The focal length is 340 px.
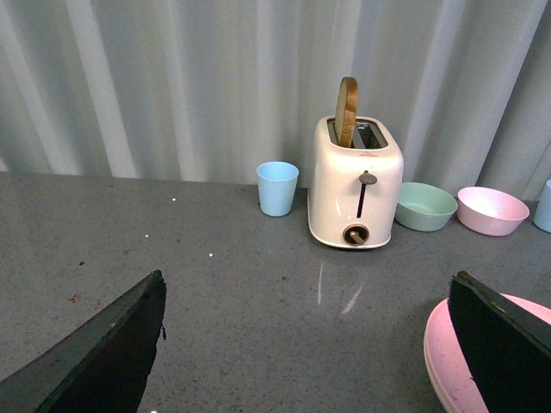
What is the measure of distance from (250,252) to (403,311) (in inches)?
9.31

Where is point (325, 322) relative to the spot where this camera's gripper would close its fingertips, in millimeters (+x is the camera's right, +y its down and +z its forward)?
(54, 118, 330)

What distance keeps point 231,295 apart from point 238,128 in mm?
351

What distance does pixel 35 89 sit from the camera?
0.635m

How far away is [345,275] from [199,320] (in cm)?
21.9

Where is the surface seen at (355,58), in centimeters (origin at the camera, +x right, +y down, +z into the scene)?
(13.9, -26.5, 59.3)

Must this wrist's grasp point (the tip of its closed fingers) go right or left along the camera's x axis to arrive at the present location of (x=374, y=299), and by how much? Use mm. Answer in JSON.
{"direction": "right", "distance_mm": 126}

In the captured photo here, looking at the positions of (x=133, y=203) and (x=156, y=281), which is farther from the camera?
(x=133, y=203)

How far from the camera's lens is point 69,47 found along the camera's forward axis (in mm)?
623

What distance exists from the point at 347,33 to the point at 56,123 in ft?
1.902

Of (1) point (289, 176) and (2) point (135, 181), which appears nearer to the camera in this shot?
(1) point (289, 176)

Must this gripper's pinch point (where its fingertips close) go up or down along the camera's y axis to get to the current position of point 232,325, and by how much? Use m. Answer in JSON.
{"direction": "down", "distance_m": 0.118}

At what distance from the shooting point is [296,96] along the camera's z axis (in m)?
0.649

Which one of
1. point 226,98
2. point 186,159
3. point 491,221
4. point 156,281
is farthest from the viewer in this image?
point 186,159

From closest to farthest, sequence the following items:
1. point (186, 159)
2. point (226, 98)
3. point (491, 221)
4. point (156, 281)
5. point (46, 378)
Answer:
point (46, 378) → point (156, 281) → point (491, 221) → point (226, 98) → point (186, 159)

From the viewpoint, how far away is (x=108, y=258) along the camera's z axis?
0.519 m

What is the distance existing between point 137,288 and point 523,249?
26.51 inches

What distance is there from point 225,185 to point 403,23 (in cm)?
44.6

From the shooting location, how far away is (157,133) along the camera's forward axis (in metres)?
0.703

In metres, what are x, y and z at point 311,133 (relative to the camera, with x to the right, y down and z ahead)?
(0.069, -0.149, 0.661)

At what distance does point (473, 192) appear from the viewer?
66.2 cm

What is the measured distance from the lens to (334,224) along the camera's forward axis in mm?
520

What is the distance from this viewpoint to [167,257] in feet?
1.724

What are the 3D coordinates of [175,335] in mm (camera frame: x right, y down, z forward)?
(-118, 146, 405)

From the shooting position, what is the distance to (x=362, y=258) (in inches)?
21.38

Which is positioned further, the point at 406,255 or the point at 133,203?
the point at 133,203

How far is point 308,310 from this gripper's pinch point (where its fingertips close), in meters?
0.363
